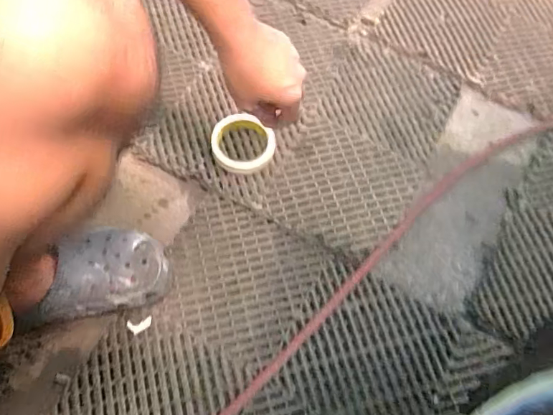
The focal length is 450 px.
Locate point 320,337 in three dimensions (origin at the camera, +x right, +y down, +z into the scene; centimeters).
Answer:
(5.7, 16.7, 58.4)

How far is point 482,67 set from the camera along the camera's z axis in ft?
2.62

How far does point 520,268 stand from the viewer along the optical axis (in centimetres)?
65.0

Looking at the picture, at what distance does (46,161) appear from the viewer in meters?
0.24

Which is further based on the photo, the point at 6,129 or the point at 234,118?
the point at 234,118

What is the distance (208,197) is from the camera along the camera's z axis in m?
0.66

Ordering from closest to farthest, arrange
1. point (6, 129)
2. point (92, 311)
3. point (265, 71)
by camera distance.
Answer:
point (6, 129)
point (265, 71)
point (92, 311)

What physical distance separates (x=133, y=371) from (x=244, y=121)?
1.261 feet

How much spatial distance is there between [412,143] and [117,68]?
58.3 centimetres

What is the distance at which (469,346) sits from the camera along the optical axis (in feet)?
1.96

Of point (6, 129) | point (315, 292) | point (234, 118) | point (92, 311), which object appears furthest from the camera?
point (234, 118)

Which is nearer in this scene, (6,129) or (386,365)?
(6,129)

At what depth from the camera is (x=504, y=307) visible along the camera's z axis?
2.048ft

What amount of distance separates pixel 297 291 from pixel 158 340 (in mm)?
192

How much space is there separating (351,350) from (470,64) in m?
0.54

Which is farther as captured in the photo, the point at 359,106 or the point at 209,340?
the point at 359,106

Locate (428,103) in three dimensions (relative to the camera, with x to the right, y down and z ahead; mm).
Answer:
(253, -173, 767)

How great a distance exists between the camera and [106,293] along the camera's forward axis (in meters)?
0.54

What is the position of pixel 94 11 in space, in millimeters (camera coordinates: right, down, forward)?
(-90, -96, 216)

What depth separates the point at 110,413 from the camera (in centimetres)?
52.5

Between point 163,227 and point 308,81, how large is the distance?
34.0 cm

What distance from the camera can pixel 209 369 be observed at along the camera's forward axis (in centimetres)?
55.5

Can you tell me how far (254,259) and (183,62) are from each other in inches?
14.44
